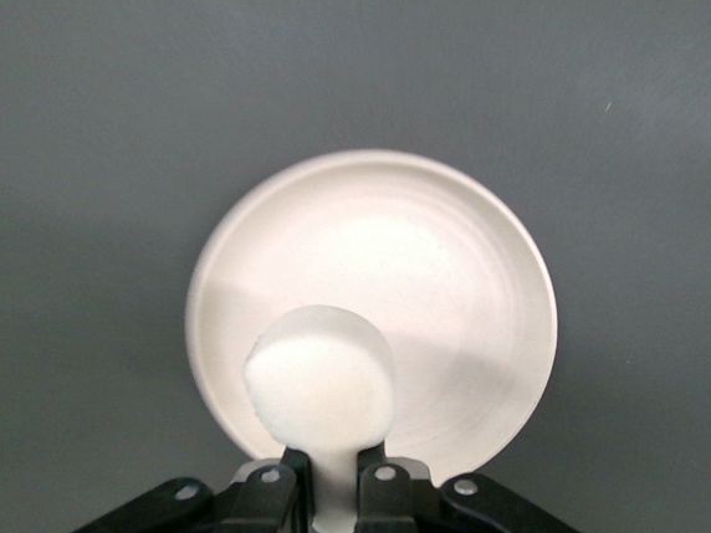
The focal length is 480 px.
the point at (114, 369) behind the point at (523, 124) (depth) ... 43 mm
the point at (506, 348) depth ... 280 mm
the point at (704, 409) range from camera ... 290 mm
distance camera to the point at (543, 487) ... 308 mm
